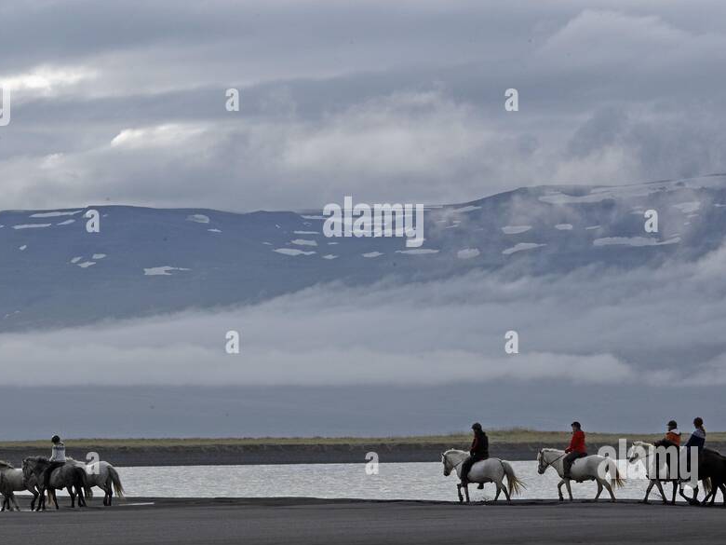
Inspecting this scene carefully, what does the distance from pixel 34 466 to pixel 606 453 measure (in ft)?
59.8

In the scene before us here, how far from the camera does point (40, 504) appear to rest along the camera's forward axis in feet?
168

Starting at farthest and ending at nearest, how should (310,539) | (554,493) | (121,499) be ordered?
(554,493) > (121,499) > (310,539)

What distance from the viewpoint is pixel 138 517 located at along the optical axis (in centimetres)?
4538

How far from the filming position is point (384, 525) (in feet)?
130

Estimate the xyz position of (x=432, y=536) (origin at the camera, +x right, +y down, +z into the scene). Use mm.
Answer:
(1490, 5660, 35266)

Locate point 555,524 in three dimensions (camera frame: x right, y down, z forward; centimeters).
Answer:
(461, 605, 3937)

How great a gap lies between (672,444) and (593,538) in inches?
612

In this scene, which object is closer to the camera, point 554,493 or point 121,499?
point 121,499

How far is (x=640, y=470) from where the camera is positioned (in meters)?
53.0

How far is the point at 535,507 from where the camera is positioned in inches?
1938

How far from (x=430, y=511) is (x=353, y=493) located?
1314 inches

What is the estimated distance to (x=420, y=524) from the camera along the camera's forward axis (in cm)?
4014

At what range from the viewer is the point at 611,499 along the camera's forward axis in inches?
2037

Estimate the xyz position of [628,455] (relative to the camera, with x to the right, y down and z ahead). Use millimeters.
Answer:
(8373, 5748, 51661)

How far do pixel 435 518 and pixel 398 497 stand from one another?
25407mm

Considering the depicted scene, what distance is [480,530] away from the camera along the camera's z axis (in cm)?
3710

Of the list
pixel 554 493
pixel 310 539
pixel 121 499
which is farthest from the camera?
pixel 554 493

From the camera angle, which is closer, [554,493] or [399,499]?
[399,499]

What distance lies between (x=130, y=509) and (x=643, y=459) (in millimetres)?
16556

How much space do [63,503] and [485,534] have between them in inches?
1023

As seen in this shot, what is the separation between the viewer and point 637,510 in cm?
4551
